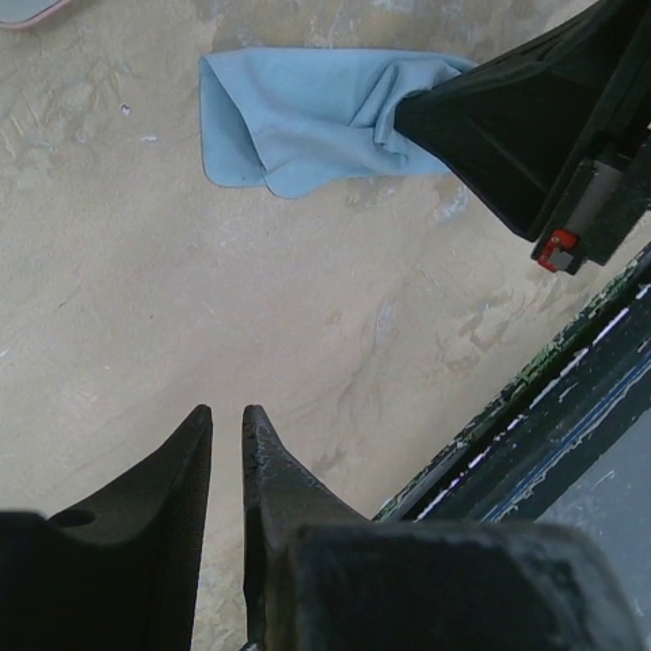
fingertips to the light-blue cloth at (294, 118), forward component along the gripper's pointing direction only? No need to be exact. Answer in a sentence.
The along-axis distance from the fingertips to the light-blue cloth works out to 128mm.
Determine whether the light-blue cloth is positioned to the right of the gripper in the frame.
yes
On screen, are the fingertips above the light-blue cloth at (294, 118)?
No.
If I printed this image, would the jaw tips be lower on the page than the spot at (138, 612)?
No.
